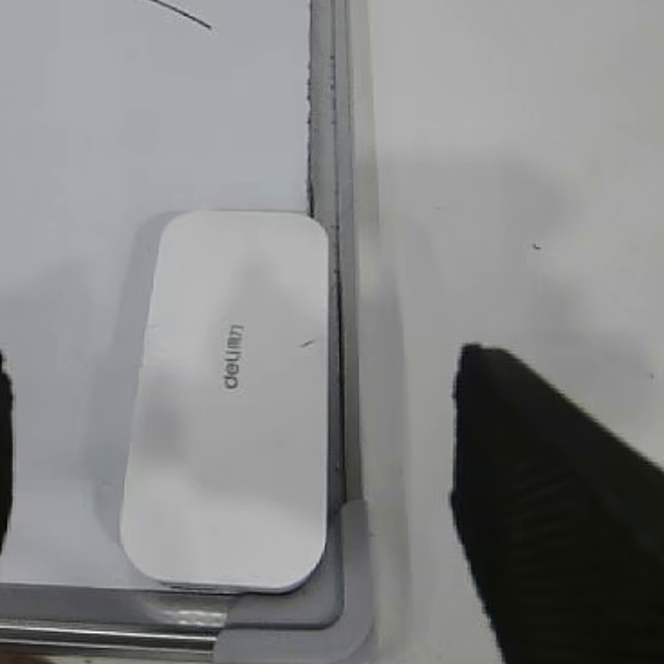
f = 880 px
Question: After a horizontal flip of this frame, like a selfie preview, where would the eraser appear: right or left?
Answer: right

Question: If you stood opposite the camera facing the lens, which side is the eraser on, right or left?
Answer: right

